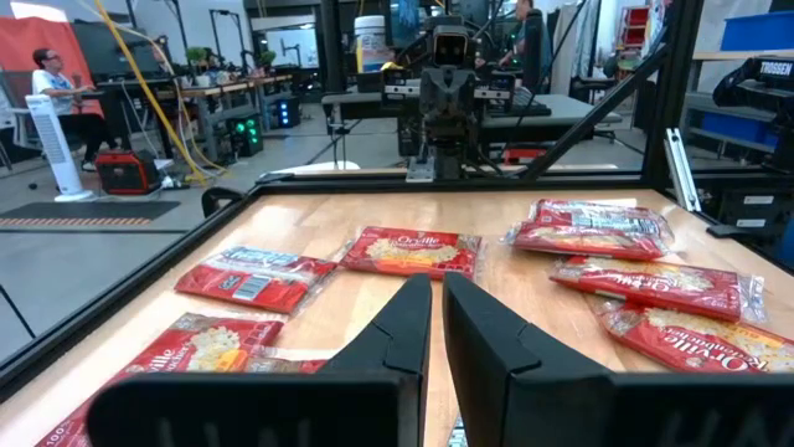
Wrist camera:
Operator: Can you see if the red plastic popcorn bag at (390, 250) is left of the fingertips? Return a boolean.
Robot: True
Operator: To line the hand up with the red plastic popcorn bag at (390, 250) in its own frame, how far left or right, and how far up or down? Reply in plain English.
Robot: In the gripper's frame, pointing the fingers straight at the red plastic popcorn bag at (390, 250) calls for a shift of 0.024 m to the left and 0.142 m down.
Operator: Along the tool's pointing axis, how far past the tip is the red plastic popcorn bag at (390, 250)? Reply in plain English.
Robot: Only counting the approach direction, the red plastic popcorn bag at (390, 250) is forward of the fingertip plane by 0.366 m.
